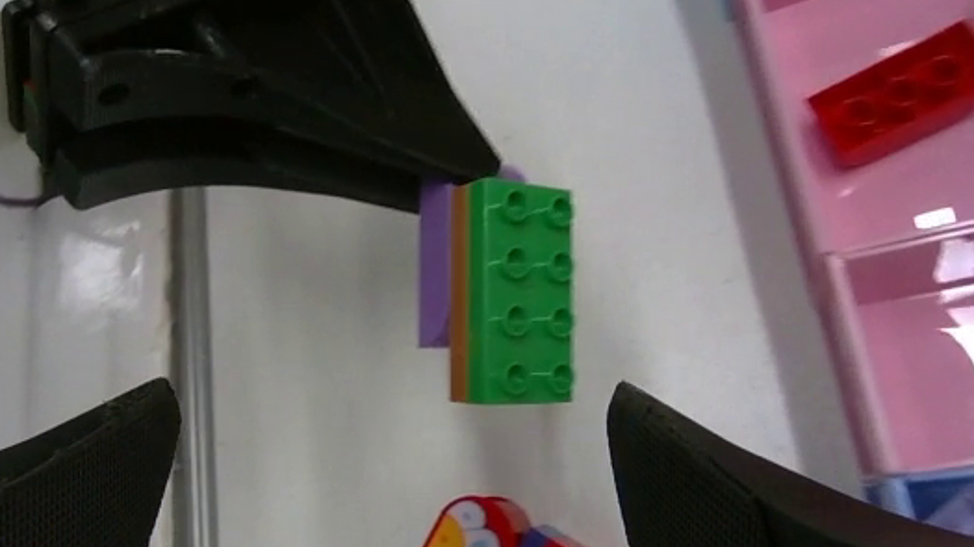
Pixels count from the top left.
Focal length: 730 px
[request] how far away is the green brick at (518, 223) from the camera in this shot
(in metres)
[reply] 0.205 metres.
